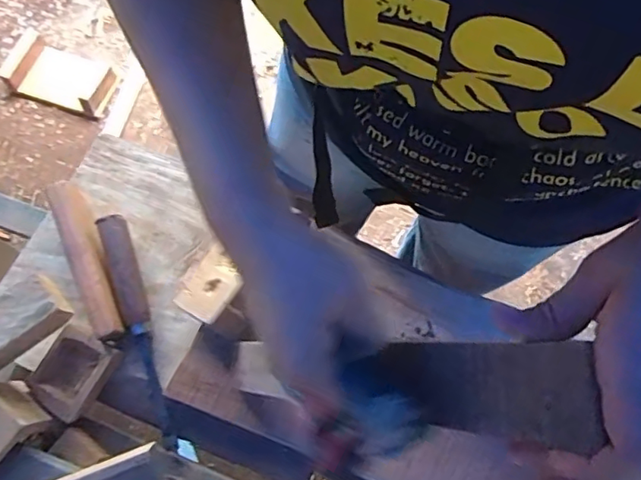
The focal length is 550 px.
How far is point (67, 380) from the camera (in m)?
0.569
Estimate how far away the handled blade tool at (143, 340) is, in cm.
58.3
